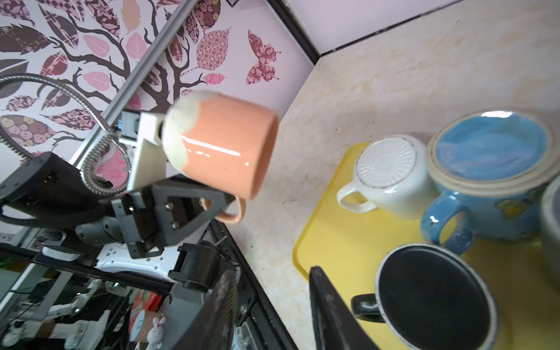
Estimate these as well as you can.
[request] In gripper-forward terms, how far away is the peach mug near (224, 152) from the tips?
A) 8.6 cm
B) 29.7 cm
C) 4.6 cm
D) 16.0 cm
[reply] A
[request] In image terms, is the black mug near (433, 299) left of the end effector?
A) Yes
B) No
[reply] B
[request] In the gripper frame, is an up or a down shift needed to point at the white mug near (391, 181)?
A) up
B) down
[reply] B
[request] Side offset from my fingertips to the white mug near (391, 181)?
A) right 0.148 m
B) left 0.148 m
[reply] A
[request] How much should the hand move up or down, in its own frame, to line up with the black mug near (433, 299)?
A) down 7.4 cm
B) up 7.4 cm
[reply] A
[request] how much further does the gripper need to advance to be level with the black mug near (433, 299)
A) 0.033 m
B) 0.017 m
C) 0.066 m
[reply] A
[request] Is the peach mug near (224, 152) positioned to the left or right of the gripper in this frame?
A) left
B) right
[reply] A
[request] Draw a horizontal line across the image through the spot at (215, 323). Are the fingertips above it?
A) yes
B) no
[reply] A
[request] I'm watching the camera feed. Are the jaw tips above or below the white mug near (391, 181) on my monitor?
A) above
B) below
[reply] B
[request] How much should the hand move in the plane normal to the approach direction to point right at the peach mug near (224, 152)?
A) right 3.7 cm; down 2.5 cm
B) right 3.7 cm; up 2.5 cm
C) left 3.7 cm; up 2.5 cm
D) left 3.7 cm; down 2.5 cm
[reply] C
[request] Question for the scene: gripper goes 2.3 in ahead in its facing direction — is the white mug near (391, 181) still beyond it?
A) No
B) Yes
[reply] B
